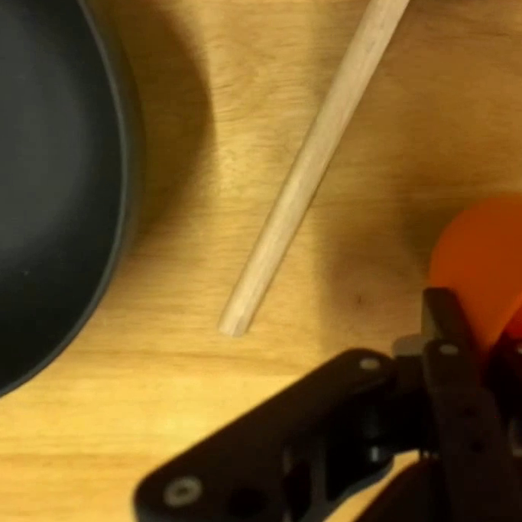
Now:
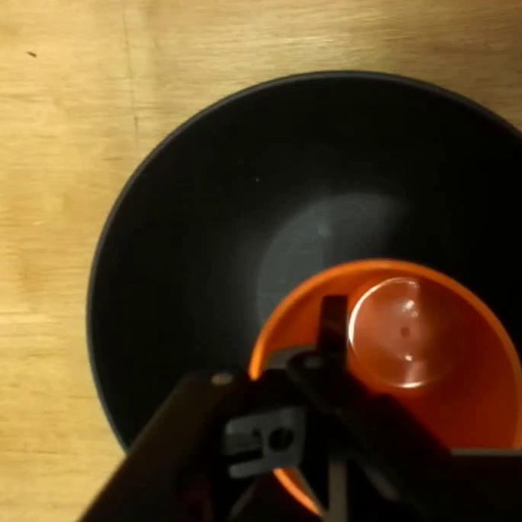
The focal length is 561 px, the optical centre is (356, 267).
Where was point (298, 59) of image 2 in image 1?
out of view
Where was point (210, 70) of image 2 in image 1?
out of view
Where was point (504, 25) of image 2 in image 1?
out of view
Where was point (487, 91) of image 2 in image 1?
out of view
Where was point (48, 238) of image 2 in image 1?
out of view
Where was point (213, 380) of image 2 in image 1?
on the gripper
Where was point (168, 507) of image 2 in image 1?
on the gripper
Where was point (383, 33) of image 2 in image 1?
out of view
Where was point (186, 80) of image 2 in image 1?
out of view
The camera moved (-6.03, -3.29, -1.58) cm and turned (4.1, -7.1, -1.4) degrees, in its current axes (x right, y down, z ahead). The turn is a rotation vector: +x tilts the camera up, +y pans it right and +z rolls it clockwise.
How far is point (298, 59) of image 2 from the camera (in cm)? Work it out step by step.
Match in image 1: out of view, so can't triangulate
Estimated depth ~ 22.5 cm
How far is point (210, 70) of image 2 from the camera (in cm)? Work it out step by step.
Match in image 1: out of view, so can't triangulate
Estimated depth ~ 23.1 cm
